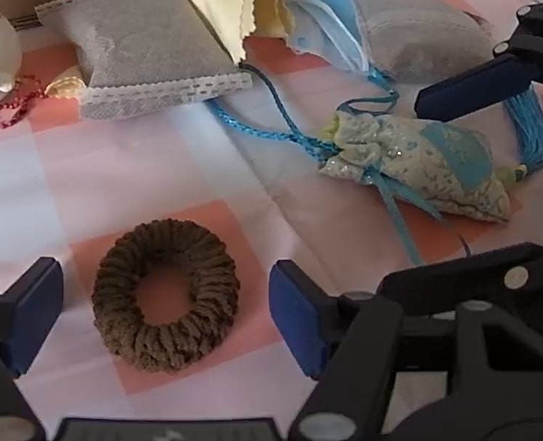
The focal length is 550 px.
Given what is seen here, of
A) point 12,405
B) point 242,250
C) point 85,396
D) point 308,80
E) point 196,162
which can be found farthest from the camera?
point 308,80

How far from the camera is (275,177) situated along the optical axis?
20.4 centimetres

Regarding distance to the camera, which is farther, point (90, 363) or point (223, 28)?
point (223, 28)

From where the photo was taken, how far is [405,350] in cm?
9.8

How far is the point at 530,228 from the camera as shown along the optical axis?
209mm

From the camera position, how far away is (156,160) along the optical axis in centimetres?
19.9

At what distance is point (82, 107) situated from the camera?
0.622 feet

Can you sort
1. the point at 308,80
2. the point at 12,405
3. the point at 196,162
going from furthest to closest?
1. the point at 308,80
2. the point at 196,162
3. the point at 12,405

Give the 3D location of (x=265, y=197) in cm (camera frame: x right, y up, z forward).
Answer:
(-0.2, 0.8, 19.6)

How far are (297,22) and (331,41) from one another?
20 mm

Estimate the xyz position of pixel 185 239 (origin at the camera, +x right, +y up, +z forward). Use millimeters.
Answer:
(-25, -6, 158)

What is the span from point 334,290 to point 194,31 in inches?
4.58

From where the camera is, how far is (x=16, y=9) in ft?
0.73

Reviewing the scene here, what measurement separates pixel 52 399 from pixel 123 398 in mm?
20

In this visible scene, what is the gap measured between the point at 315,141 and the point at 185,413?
11.7 cm

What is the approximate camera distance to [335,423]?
0.224 ft

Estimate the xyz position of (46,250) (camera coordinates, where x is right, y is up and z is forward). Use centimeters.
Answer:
(-7.2, -1.1, 16.6)

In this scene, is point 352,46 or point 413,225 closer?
point 413,225

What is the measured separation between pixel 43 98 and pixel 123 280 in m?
0.10

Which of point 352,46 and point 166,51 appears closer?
point 166,51

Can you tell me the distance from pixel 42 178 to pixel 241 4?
100 mm

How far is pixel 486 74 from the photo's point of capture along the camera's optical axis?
21.6 centimetres

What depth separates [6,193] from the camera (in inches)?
6.94
